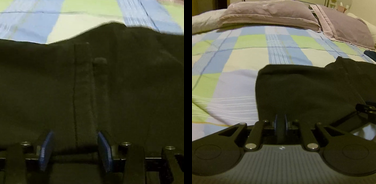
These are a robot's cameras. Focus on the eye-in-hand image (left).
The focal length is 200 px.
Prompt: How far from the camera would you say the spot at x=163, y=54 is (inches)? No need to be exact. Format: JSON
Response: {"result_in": 9}

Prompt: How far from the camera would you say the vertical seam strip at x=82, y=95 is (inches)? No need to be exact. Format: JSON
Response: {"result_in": 8}

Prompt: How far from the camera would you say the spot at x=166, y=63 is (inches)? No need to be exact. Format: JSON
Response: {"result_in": 9}

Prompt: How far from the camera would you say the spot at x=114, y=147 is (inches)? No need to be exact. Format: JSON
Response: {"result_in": 4}

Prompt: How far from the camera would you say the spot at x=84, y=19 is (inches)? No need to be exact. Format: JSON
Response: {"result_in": 17}

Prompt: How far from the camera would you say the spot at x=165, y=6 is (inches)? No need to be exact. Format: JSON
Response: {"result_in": 21}

